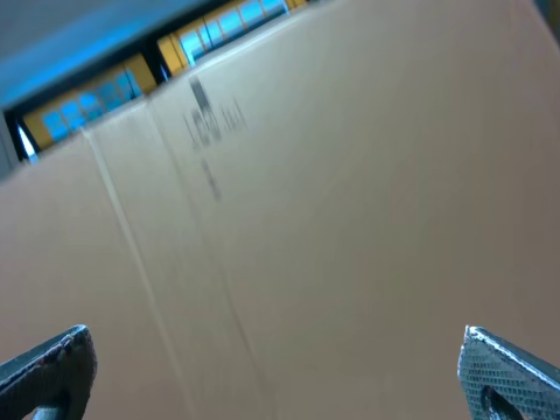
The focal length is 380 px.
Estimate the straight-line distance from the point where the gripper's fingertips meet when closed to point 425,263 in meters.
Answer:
0.580

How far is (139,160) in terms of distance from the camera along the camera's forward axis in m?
0.684

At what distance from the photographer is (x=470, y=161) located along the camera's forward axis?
0.624 metres

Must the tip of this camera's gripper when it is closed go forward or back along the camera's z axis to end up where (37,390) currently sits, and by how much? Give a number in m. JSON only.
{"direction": "back", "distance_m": 0.022}

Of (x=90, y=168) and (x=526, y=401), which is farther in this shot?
(x=90, y=168)

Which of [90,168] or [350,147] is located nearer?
[350,147]

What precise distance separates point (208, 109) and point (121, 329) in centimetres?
42.7

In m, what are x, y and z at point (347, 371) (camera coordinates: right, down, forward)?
(0.110, 0.266, 0.623)

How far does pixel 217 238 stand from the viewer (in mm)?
666

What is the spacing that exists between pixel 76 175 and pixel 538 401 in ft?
2.504

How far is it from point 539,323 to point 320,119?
1.565ft

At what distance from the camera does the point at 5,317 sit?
69.9 cm

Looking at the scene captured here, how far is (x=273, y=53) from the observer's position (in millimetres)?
671

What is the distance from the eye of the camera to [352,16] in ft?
2.165

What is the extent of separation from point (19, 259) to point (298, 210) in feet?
1.748

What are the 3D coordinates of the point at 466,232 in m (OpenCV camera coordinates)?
(0.302, 0.037, 0.616)

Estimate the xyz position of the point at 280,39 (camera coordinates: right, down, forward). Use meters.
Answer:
(0.001, -0.305, 0.673)

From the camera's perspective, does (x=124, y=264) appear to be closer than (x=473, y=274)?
No

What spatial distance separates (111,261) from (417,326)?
54.2 cm

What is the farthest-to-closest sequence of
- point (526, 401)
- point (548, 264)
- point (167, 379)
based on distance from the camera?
point (167, 379)
point (548, 264)
point (526, 401)

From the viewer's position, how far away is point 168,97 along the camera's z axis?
68.6cm

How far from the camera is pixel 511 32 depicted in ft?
2.068

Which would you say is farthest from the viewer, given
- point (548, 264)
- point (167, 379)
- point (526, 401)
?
point (167, 379)

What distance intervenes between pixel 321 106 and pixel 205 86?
0.694ft

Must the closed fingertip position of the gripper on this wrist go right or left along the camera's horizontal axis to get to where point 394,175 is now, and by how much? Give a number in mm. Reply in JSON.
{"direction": "right", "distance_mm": 194}

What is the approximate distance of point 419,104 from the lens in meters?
0.640

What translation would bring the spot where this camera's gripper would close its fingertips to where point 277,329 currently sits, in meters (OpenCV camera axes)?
(-0.004, 0.169, 0.550)
